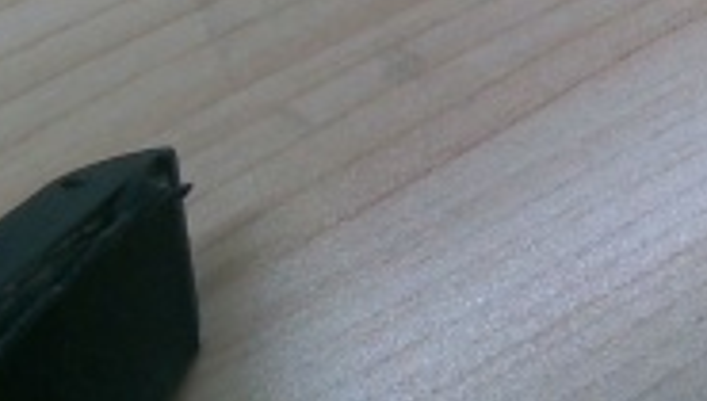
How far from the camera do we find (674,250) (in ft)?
0.316

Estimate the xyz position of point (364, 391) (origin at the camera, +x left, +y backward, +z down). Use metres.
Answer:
(-0.002, -0.098, 0.022)

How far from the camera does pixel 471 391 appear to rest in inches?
3.76

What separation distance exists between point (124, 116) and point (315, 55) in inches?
1.04

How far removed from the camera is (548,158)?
104 mm

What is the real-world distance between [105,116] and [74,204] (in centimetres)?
4.3

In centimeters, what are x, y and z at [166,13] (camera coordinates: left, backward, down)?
(2.6, -12.3, -2.7)

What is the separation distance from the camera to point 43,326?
0.230 feet

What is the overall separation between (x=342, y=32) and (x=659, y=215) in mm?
50

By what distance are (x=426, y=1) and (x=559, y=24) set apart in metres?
0.019

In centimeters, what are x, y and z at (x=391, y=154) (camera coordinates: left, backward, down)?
(-0.5, -10.8, -0.6)

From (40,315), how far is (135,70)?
0.058 m

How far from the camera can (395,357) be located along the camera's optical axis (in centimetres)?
9.9

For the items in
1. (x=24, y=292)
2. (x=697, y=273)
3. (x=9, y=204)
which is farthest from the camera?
(x=9, y=204)

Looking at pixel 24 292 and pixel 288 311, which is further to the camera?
pixel 288 311

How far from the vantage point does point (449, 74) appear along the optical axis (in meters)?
0.111

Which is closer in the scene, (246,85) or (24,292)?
(24,292)

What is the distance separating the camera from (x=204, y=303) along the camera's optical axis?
0.105 metres

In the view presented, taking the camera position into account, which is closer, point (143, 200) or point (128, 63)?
point (143, 200)

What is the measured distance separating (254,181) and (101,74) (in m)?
0.028

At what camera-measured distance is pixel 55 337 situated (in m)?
0.072

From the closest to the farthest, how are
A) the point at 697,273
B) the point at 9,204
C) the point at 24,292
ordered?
the point at 24,292 < the point at 697,273 < the point at 9,204

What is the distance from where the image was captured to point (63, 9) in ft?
0.414
